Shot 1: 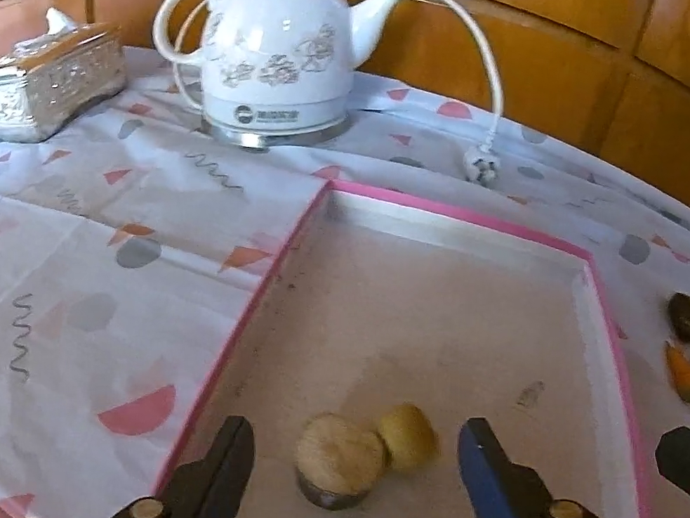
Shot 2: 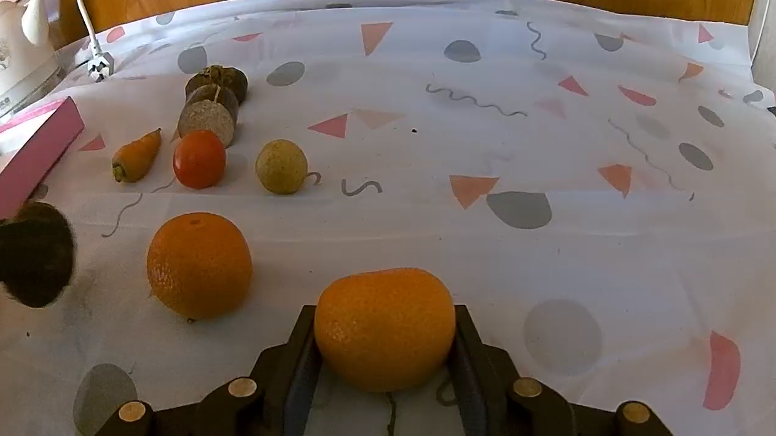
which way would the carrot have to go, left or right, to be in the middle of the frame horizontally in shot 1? left
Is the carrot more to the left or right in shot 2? left
